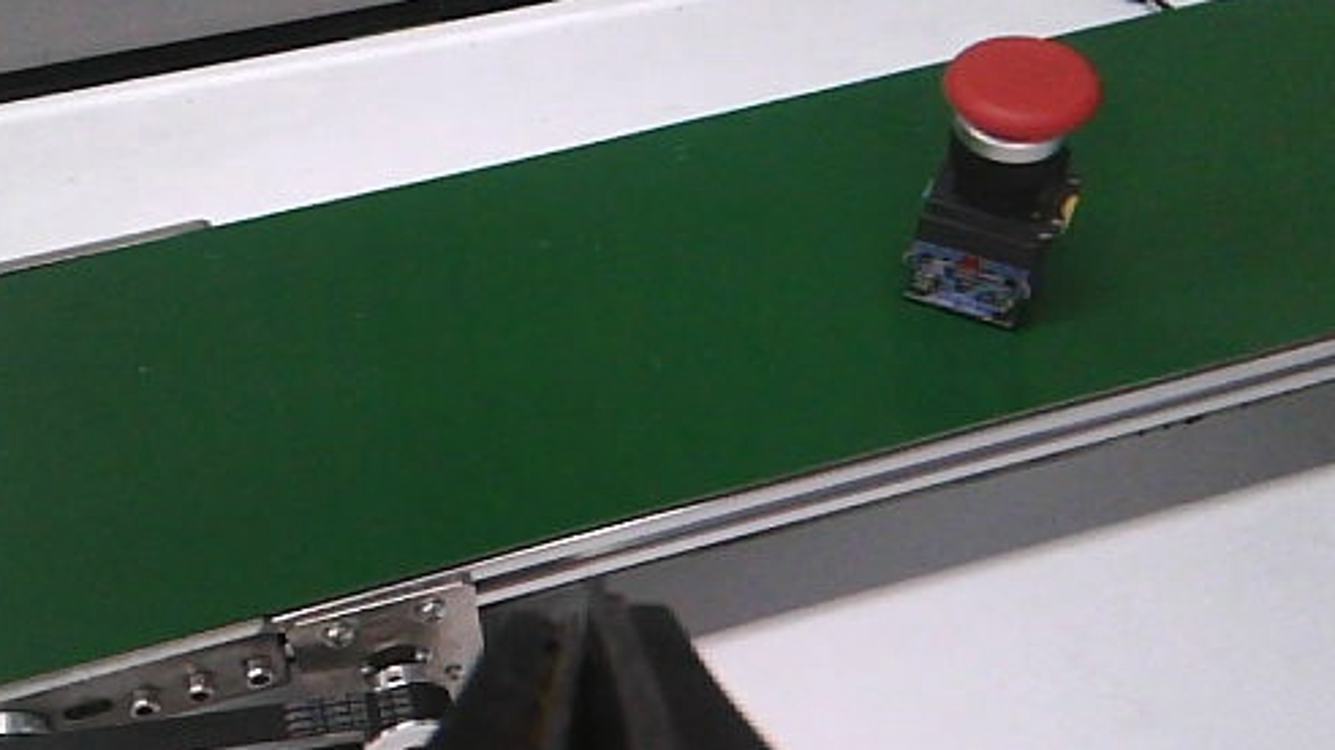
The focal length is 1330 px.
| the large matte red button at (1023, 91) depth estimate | 0.331 m |
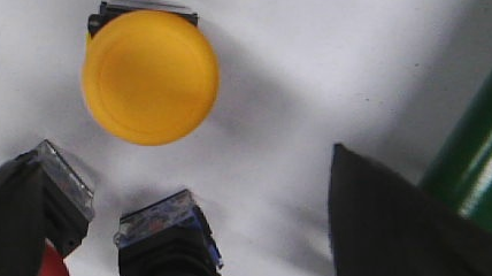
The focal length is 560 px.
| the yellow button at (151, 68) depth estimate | 0.155 m |
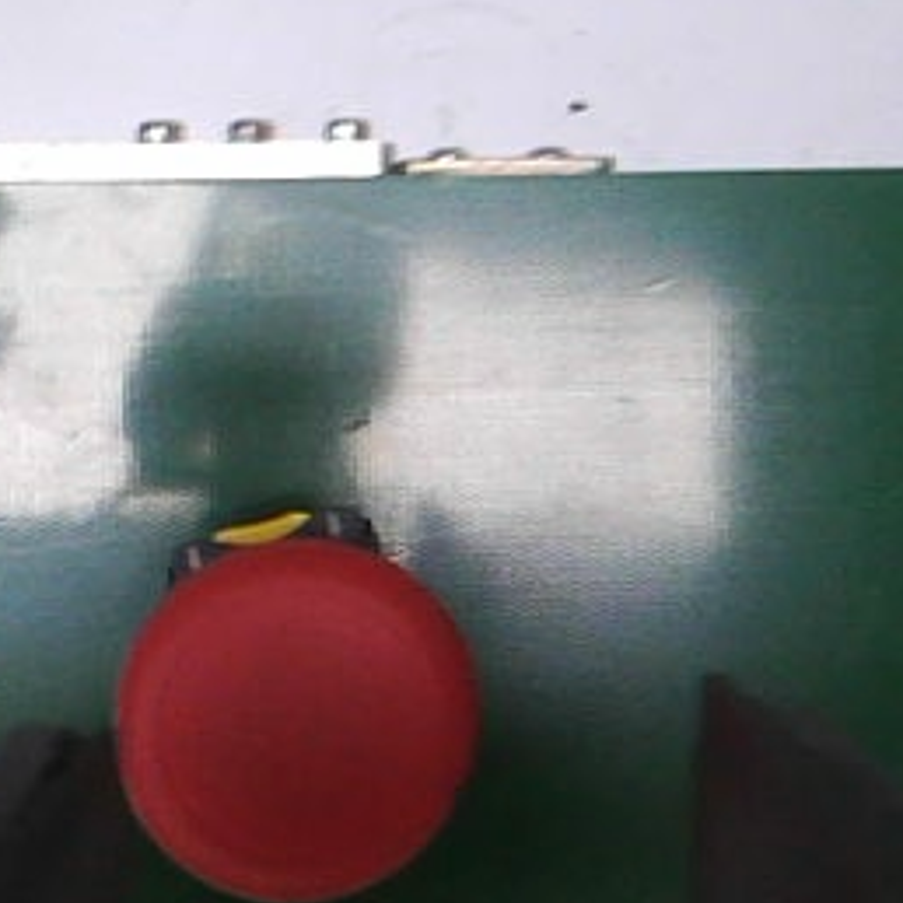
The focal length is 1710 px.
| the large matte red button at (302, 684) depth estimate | 0.179 m |
